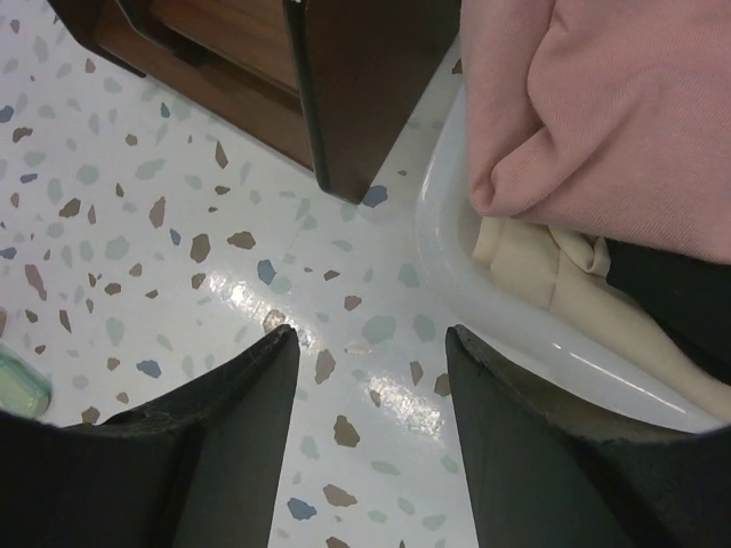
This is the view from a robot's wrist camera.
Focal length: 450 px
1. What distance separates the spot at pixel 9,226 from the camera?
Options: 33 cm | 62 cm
33 cm
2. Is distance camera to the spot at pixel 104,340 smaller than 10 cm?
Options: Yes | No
No
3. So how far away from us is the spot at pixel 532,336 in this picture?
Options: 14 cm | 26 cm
14 cm
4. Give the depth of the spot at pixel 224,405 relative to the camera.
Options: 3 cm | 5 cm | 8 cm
8 cm
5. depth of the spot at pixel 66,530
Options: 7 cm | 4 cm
4 cm
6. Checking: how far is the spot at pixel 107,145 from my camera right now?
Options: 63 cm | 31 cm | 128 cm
31 cm
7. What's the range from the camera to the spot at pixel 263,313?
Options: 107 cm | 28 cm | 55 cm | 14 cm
28 cm
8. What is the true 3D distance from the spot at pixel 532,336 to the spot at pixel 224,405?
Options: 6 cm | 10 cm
10 cm
